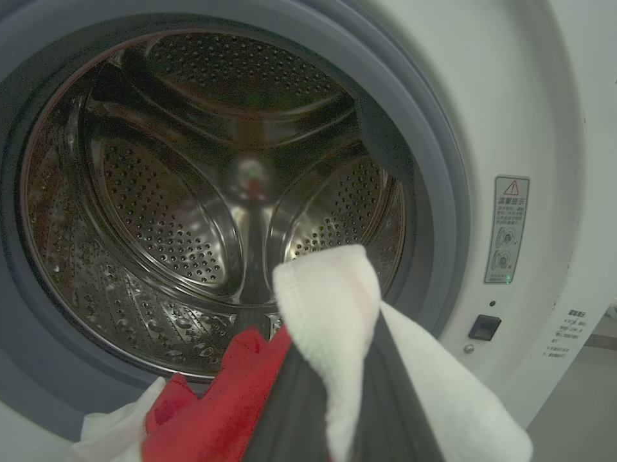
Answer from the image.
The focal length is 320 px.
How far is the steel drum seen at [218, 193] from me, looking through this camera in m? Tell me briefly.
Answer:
Maybe 0.544 m.
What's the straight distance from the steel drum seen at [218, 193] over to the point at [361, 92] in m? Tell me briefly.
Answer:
About 0.413 m, straight-line.
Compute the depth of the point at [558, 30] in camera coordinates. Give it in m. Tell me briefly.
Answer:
About 0.144 m.
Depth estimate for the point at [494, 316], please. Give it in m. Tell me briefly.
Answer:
It's roughly 0.238 m from the lens.
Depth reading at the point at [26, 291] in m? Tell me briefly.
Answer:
The depth is 0.229 m.
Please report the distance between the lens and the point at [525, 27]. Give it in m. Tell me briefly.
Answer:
The point at [525, 27] sits about 0.149 m away.
